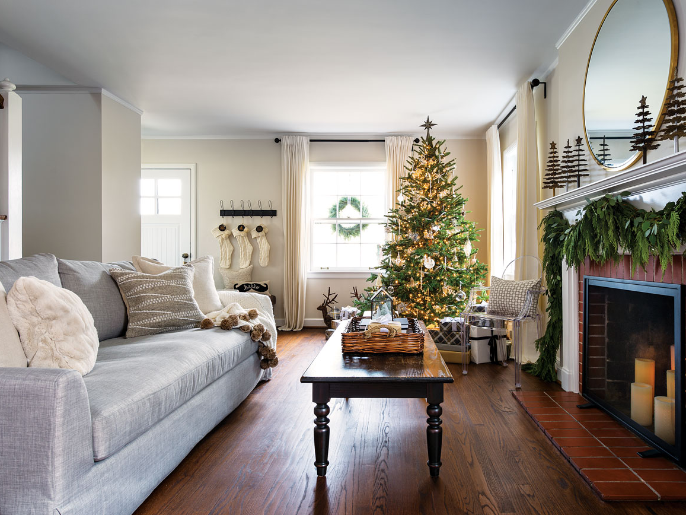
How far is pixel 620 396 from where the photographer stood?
2.63 metres

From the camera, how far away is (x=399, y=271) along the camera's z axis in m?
4.69

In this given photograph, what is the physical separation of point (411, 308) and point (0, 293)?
3.51 m

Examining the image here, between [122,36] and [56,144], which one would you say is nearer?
[122,36]

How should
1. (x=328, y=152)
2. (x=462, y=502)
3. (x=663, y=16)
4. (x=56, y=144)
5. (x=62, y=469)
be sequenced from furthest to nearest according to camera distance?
(x=328, y=152) > (x=56, y=144) > (x=663, y=16) > (x=462, y=502) > (x=62, y=469)

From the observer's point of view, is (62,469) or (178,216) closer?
(62,469)

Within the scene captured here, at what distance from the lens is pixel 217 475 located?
203 centimetres

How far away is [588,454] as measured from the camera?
215 centimetres

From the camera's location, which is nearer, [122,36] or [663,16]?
[663,16]

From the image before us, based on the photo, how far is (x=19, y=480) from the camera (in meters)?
1.33

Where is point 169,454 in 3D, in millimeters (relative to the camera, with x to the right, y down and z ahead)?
(-727, 825, 1952)

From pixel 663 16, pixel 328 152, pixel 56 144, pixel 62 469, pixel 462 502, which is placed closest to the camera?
pixel 62 469

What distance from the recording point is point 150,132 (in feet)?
20.5

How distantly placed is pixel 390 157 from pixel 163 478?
4954 mm

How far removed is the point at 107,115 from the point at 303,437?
3.92 m

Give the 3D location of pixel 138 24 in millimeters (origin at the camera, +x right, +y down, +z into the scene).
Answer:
(-1428, -1631, 3260)

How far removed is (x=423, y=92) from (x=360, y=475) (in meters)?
3.68

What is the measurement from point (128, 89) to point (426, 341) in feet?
12.7

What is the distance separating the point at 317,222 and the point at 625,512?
5.18 metres

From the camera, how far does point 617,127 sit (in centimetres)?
258

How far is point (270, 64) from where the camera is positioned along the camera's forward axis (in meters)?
3.95

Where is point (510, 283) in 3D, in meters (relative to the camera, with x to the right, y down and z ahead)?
(1.39, 0.21, 3.81)

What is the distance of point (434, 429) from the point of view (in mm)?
1955
